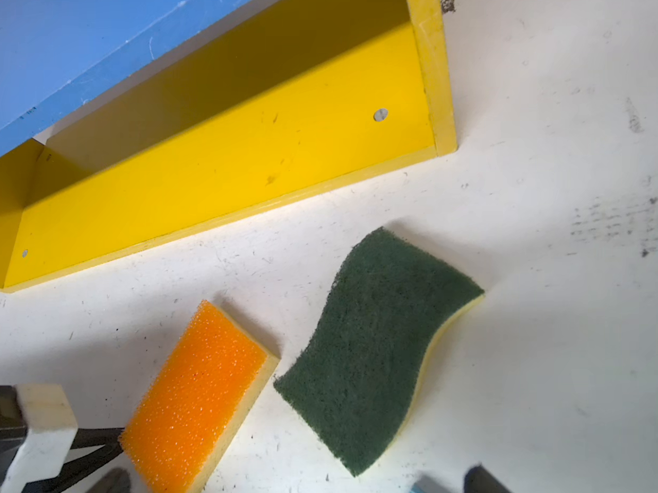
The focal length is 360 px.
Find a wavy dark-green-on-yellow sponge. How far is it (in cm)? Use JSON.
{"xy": [396, 296], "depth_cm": 19.3}
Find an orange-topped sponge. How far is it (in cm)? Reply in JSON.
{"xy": [209, 384], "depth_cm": 23.9}
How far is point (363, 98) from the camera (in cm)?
25.6
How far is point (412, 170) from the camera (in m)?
0.236
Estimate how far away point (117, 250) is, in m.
0.345
